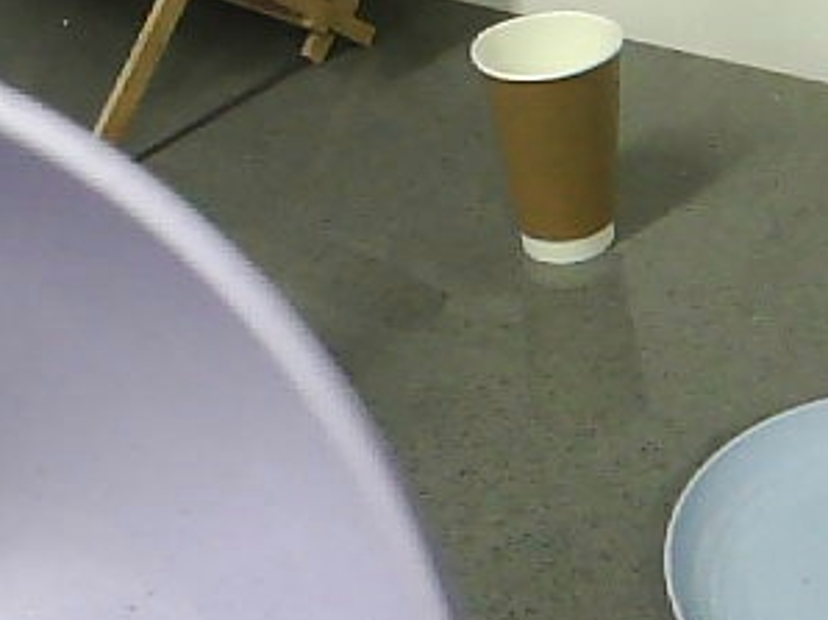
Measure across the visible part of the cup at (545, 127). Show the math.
Real size ≈ 14.6 cm
Edges: (545, 12), (545, 259)
Size in the image = 259 - 12 = 247 px
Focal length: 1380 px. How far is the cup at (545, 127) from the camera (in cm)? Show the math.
Distance from the camera = focal length * real size / size in the image = 1380 * 14.6 / 247 = 81.6 cm
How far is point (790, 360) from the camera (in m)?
0.732
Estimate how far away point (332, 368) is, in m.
0.114
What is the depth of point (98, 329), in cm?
14.0
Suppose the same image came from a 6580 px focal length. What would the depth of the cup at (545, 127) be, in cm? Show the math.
Distance from the camera = focal length * real size / size in the image = 6580 * 14.6 / 247 = 388.9 cm
